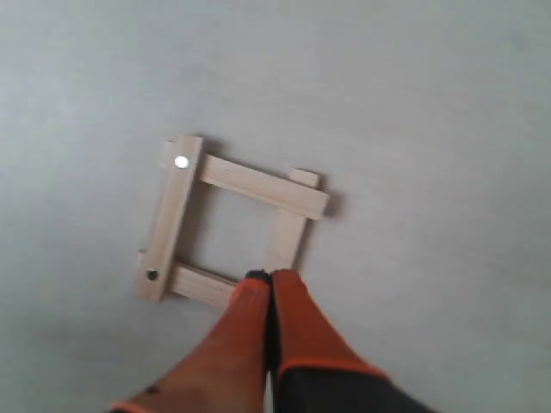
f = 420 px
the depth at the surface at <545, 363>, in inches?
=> Around 10.6 inches.
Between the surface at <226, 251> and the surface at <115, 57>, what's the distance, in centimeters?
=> Around 14.2 centimeters.
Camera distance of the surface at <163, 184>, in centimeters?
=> Around 27.5 centimeters.
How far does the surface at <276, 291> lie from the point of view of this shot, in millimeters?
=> Around 101 millimeters.
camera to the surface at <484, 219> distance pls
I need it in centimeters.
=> Around 26.3 centimeters.
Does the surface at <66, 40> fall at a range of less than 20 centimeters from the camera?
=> No.
